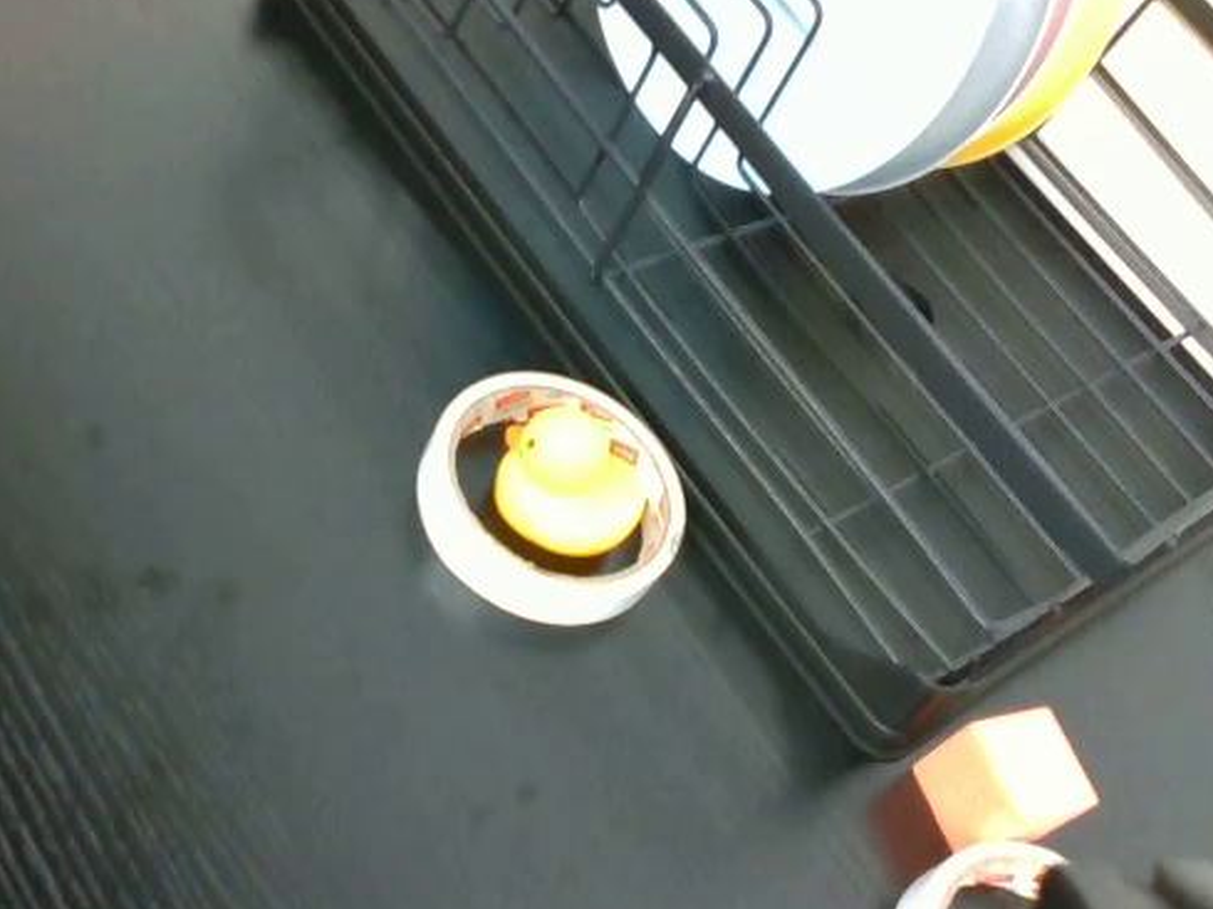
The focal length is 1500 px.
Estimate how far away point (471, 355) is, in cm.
54.7
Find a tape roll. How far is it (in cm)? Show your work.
Pixel: (545, 598)
Opposite edges: (442, 413), (652, 582)
Span in pixels = √((652 - 442)² + (582 - 413)²) = 270 px
Physical span ≈ 8.9 cm
Depth = focal length × physical span / span in pixels = 1500 × 8.9 / 270 = 49.4 cm
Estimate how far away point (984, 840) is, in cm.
51.2
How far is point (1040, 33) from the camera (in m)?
0.549
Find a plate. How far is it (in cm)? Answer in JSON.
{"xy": [904, 11], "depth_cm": 58.9}
